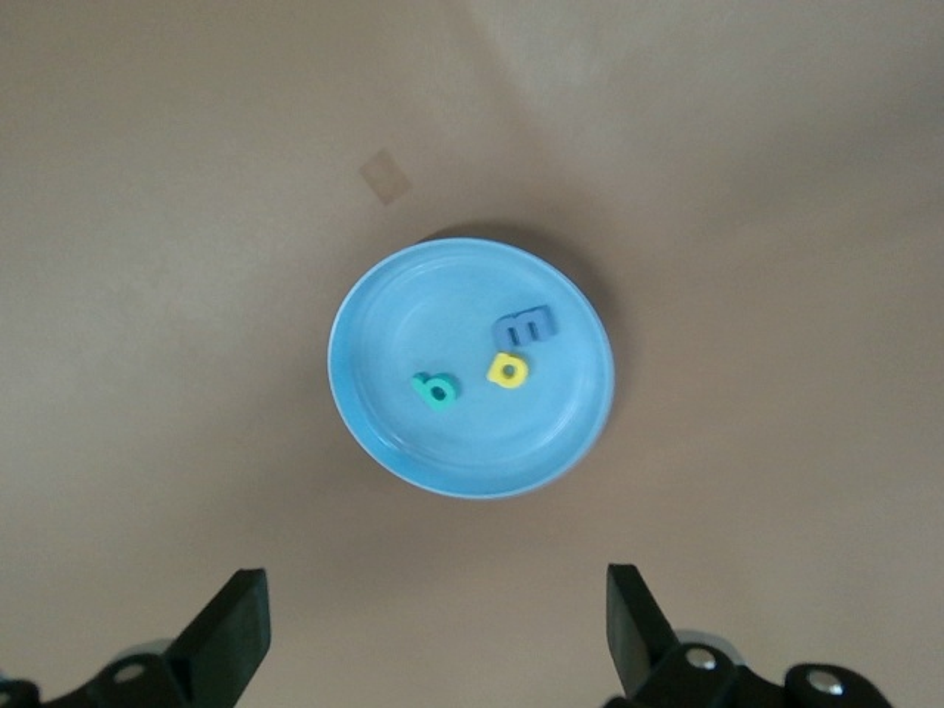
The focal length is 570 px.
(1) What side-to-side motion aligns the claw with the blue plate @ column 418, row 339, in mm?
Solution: 32mm to the left, approximately.
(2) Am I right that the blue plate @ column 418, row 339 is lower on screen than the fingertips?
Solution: No.
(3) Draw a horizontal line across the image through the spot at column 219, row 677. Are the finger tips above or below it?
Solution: In the image, the finger tips are above the spot at column 219, row 677.
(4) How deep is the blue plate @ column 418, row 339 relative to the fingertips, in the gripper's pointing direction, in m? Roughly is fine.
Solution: 0.25m forward.
